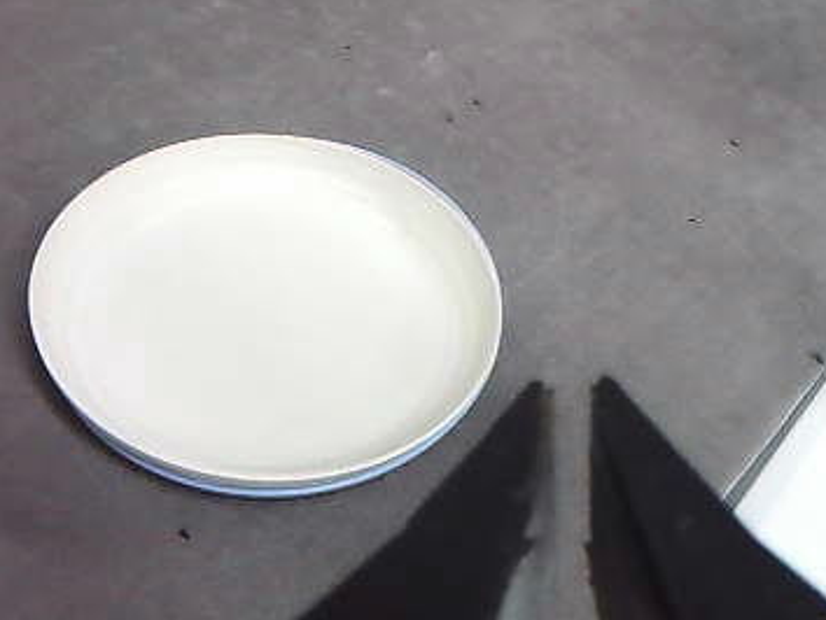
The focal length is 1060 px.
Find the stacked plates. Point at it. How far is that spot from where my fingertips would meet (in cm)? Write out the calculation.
Where the fingertips would meet: pixel (581, 411), depth ≈ 12.3 cm
Stacked plates: pixel (267, 308), depth ≈ 50.5 cm
Ahead = object depth - fingertip depth = 50.5 - 12.3 = 38.2 cm
Right of the fingertips ≈ -14.6 cm
Down from the fingertips ≈ 4.3 cm
Total distance = sqrt(ahead^2 + right^2 + down^2) = sqrt(38.2^2 + (-14.6)^2 + 4.3^2) = 41.1 cm
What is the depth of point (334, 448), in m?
0.46
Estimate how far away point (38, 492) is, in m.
0.42
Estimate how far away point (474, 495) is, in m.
0.09
